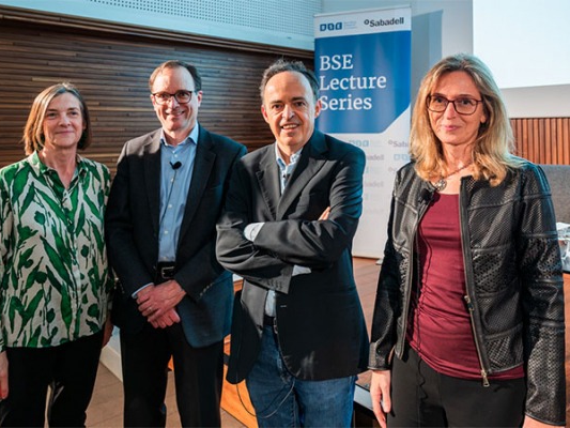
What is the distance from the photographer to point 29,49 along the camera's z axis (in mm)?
4541

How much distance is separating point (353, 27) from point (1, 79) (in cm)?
413

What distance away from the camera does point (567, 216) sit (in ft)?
14.8

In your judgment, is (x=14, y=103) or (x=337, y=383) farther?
(x=14, y=103)

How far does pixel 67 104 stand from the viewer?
2018 millimetres

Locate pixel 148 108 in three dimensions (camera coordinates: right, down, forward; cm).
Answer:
(-155, -119, 556)

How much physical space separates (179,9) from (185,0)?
0.46 feet

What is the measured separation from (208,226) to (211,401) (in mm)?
736

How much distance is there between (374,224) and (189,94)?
4.83 metres

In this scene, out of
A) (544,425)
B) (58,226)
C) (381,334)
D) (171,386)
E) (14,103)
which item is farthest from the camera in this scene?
(14,103)

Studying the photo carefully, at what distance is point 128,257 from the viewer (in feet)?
6.58

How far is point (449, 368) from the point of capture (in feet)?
4.79

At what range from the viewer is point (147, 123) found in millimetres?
5566

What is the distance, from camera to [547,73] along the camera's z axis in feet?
16.1

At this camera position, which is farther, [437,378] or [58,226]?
[58,226]

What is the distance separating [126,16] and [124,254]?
3981mm

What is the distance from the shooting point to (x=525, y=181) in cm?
142

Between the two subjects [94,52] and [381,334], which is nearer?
[381,334]

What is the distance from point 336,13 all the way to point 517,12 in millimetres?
2302

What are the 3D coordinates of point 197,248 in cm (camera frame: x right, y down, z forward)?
(-36, 14, 205)

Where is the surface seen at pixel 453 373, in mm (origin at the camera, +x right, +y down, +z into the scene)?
(490, 464, 1453)

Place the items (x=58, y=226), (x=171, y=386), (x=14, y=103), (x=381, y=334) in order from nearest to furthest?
(x=381, y=334) < (x=58, y=226) < (x=171, y=386) < (x=14, y=103)

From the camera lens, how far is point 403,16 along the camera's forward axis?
242 inches
